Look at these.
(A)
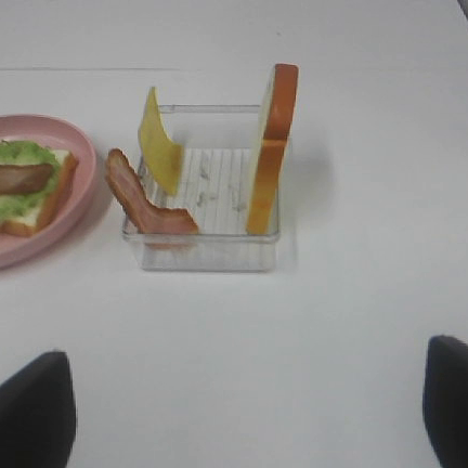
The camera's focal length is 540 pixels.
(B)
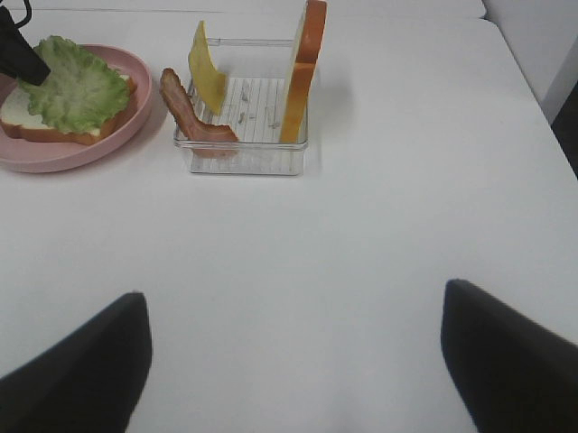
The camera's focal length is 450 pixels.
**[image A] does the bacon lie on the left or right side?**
left

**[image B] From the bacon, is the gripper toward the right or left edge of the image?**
right

